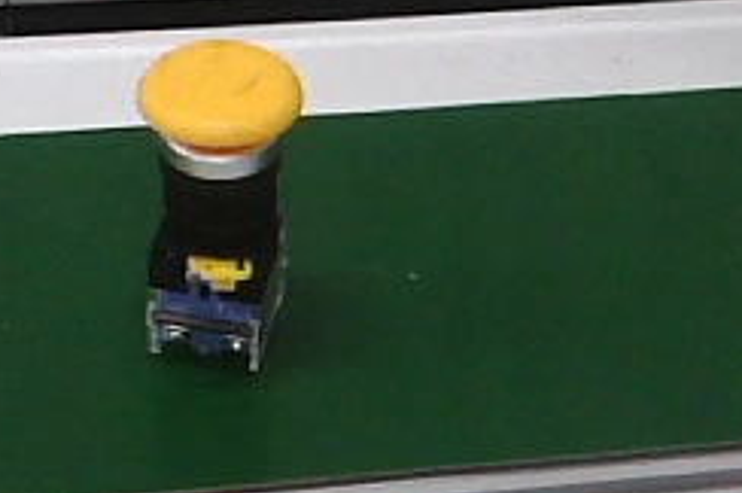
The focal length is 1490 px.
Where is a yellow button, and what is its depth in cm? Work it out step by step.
Pixel: (214, 95)
Edges: (141, 95), (302, 95)
Span in pixels = 302 − 141 = 161 px
Real span ≈ 3.5 cm
Depth = focal length × real span / span in pixels = 1490 × 3.5 / 161 = 32.4 cm
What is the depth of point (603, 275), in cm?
40.3
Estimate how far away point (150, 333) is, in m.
0.37
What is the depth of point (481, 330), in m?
0.39
